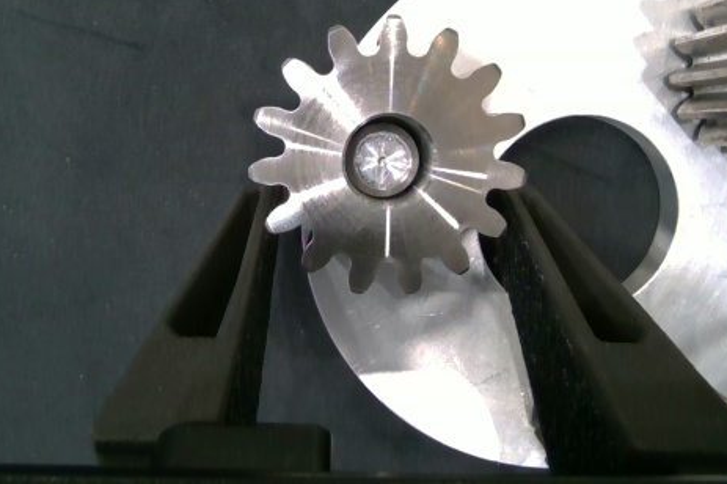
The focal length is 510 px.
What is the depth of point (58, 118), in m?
0.128
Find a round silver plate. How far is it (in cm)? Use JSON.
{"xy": [564, 3], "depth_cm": 11.8}
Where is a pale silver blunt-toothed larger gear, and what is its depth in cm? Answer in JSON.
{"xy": [390, 170], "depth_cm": 9.7}
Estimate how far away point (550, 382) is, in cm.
8.6
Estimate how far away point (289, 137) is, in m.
0.097
